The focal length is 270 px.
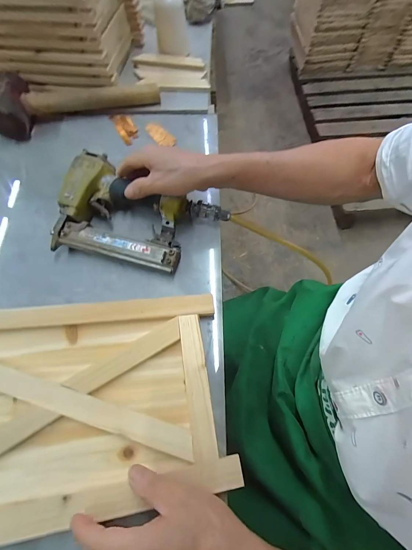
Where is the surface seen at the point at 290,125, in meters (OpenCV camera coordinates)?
(0.433, -0.765, 1.389)

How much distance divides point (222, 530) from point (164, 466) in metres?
0.08

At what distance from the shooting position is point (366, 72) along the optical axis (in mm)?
1379

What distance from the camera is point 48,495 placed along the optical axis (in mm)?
263

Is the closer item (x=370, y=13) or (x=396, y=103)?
(x=370, y=13)

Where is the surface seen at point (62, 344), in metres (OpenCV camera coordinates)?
(-0.171, 0.083, 0.324)

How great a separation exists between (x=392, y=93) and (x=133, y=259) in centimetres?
163.7

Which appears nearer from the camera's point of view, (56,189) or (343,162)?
(343,162)

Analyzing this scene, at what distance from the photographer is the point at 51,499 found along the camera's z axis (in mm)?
260

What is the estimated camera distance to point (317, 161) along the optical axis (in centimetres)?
32.5

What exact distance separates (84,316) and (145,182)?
0.18 m

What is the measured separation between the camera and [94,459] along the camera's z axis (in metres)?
0.28

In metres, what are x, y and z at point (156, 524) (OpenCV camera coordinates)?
(-0.039, 0.198, 0.214)

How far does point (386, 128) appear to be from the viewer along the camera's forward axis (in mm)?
1215

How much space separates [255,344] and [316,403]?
0.374 ft

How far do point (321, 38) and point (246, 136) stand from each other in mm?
505

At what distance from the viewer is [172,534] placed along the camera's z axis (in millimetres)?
205

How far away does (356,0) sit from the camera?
1.12m

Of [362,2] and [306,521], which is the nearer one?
[306,521]

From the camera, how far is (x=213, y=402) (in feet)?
1.01

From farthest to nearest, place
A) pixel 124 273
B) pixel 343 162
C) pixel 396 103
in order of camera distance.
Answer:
pixel 396 103 > pixel 124 273 > pixel 343 162

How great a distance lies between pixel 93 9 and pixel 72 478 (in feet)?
1.97

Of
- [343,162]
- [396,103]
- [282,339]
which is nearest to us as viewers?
[343,162]
